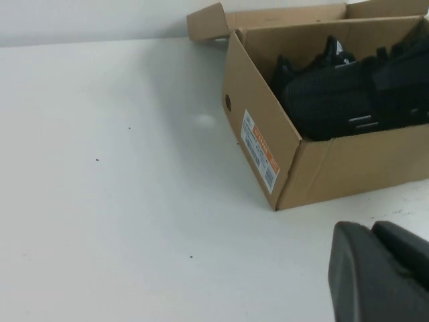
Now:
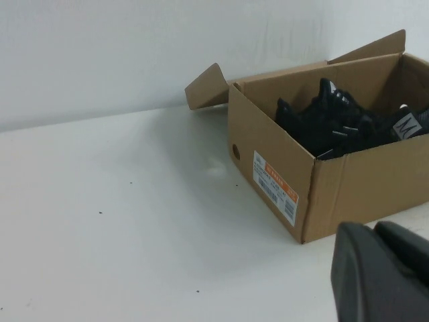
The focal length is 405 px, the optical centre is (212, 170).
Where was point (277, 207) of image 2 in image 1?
[259, 171]
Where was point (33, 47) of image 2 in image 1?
out of view
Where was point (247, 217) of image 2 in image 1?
[228, 175]
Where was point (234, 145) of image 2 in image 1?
[227, 95]
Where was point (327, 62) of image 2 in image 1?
[346, 7]
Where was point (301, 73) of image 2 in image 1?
[310, 26]
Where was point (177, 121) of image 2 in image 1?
[173, 52]
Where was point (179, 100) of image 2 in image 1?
[179, 29]
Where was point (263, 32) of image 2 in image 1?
out of view
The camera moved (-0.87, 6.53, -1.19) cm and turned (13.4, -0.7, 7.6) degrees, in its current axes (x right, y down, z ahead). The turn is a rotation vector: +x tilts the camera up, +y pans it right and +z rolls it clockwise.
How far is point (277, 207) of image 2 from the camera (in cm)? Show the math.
Match in image 1: (259, 171)
Lens distortion: small
Without the rotation = (259, 171) rotated by (-13.4, 0.7, -7.6) degrees = (271, 260)
Shift in y = 260 - 207 = 53 px
Pixels from centre = 260 - 170 = 90 px
Depth = (focal length · move down - pixels from centre · move ahead) / shift = (405 · 6.53 - 90 · (-1.19)) / 53 = (2644.65 - (-107.1)) / 53 = 2751.75 / 53 = 51.9 cm
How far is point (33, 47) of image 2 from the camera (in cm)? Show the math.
Match in image 1: out of view, so can't triangulate
Estimated depth ≈ 65.4 cm
